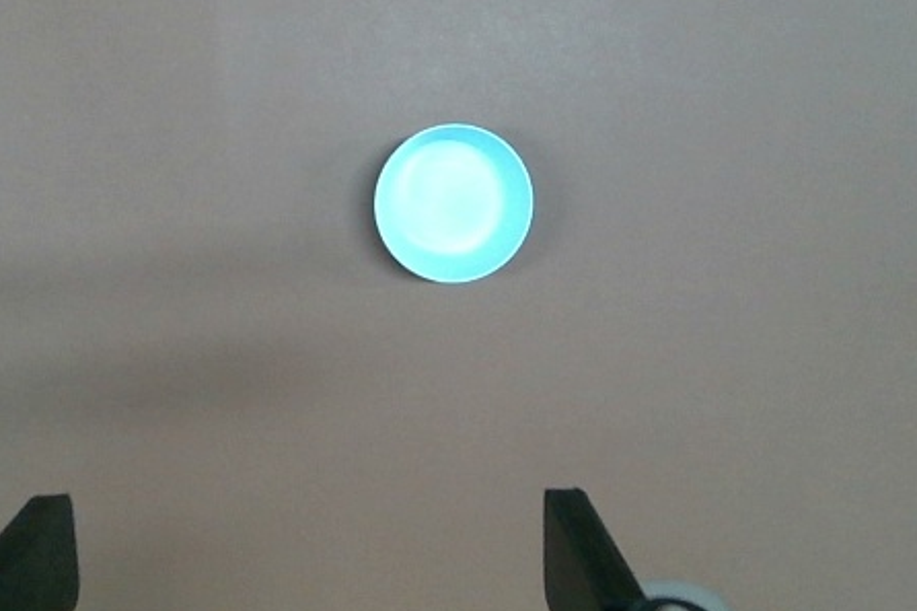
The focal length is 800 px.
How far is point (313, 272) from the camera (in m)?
0.644
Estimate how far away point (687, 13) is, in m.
0.623
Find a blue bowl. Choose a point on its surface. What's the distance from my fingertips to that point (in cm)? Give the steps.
Where the fingertips would meet: pixel (310, 505), depth ≈ 16.4 cm
Blue bowl: pixel (455, 186), depth ≈ 63.7 cm
Ahead = object depth - fingertip depth = 63.7 - 16.4 = 47.3 cm
Right of the fingertips ≈ 8.5 cm
Down from the fingertips ≈ -8.3 cm
Straight-line distance = √(ahead² + right² + down²) = √(47.3² + 8.5² + (-8.3)²) = 48.8 cm
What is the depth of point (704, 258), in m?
0.647
